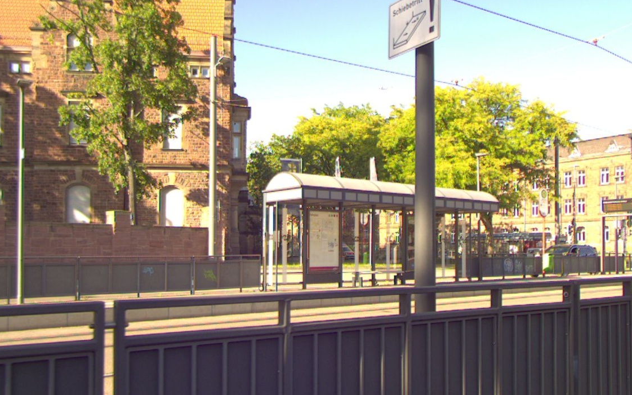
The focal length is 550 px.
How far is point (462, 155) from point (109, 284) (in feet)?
93.6

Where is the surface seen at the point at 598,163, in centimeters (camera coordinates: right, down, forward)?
(3861, -444, 7869)

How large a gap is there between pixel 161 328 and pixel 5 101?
2872 centimetres

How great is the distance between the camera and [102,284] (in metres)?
12.6

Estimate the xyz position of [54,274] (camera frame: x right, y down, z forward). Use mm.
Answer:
(-5866, 1651, 12061)

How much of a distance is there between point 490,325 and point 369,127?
36583mm

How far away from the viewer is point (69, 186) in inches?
1257

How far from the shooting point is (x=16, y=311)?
9516mm

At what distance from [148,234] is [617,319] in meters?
21.6

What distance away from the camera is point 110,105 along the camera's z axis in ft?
89.5

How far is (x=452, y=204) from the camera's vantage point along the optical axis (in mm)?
18841

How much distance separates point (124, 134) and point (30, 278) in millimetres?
17350

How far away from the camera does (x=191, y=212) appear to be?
33.1 meters

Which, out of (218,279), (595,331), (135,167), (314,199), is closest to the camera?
(595,331)

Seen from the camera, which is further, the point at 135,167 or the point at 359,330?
the point at 135,167

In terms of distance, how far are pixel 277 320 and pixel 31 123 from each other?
27.8 metres

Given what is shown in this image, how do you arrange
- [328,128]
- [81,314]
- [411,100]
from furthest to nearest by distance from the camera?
[328,128] > [81,314] > [411,100]

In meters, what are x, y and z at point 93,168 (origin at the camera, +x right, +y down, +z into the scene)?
(-13.08, -1.61, 31.98)

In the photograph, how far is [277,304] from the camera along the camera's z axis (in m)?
12.9

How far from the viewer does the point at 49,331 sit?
9.40 meters

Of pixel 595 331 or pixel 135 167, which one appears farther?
pixel 135 167

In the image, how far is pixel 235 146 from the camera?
37435mm

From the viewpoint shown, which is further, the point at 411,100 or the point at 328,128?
the point at 328,128
